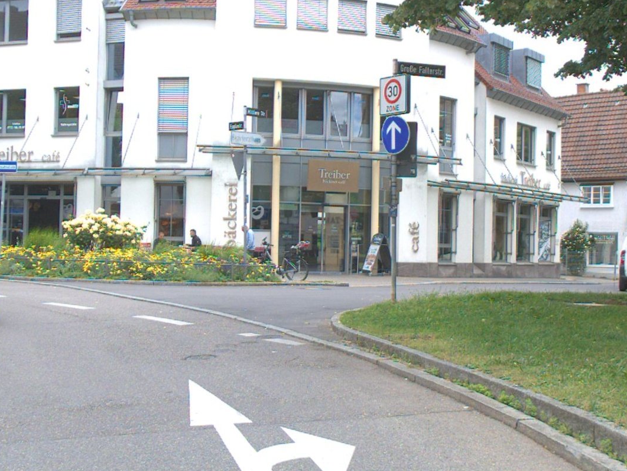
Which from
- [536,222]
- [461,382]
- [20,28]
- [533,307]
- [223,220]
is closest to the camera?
[461,382]

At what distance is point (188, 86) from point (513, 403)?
26247 mm

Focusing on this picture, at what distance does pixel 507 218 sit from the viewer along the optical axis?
40.0 m

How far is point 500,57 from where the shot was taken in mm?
40199

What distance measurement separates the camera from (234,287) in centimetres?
2207

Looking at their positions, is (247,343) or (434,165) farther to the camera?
(434,165)

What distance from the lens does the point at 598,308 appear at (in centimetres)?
1303

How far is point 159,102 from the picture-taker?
107 ft

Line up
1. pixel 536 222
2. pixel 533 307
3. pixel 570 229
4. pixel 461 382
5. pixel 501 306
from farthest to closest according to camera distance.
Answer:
pixel 570 229
pixel 536 222
pixel 501 306
pixel 533 307
pixel 461 382

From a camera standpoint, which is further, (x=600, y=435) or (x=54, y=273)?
(x=54, y=273)

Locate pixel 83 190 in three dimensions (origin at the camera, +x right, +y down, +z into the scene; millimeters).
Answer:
(-8083, -1505, 33320)

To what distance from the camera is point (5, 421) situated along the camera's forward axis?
735cm

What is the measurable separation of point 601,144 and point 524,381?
150ft

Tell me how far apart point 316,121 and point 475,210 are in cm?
719

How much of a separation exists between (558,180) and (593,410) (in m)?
38.7

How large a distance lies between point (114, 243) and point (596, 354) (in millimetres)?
18094

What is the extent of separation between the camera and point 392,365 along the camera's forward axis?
9.63 m

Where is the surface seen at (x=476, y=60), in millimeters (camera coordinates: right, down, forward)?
(6321, -6508, 37141)

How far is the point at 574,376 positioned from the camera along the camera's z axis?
7.82 meters

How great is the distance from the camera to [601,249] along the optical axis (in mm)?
52048

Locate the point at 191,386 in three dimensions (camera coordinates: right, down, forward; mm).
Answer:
(-1111, 1307, 8701)

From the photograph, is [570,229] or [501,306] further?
[570,229]

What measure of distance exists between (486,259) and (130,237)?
16.8m
